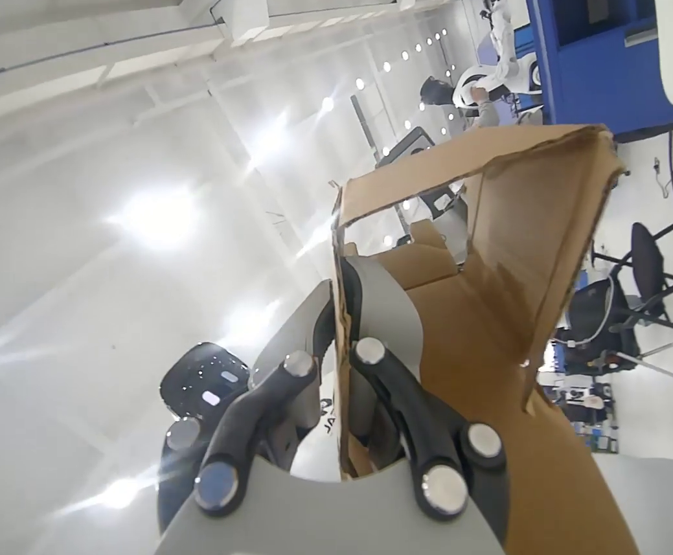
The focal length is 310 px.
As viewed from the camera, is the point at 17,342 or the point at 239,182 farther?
the point at 239,182

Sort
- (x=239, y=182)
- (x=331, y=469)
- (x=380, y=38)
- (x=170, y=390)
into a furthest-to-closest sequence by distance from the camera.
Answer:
1. (x=380, y=38)
2. (x=239, y=182)
3. (x=170, y=390)
4. (x=331, y=469)

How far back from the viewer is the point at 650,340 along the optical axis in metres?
1.918

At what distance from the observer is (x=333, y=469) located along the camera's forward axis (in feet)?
1.321

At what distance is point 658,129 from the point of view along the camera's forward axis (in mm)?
917

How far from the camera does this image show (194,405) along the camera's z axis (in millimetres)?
560

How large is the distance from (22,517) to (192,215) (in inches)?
140.80

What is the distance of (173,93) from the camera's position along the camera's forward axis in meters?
3.728

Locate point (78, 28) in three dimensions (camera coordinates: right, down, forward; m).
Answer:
(-2.791, -2.713, 2.991)

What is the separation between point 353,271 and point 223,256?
411.1 centimetres

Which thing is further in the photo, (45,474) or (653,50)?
(45,474)

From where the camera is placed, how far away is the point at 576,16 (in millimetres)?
893

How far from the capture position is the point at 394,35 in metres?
6.147

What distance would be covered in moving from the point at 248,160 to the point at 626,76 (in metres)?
4.083

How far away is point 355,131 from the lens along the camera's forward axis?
213.32 inches

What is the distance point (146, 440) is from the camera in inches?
128.02

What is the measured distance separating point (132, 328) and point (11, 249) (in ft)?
4.480

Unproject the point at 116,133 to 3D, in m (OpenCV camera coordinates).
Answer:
(-2.471, -1.655, 3.335)

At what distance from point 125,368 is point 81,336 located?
0.551m

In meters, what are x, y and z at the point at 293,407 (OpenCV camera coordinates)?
(-0.010, 0.034, 0.082)

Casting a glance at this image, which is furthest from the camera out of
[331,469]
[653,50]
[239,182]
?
[239,182]

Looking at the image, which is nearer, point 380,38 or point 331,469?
point 331,469

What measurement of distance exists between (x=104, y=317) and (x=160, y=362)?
77.4cm
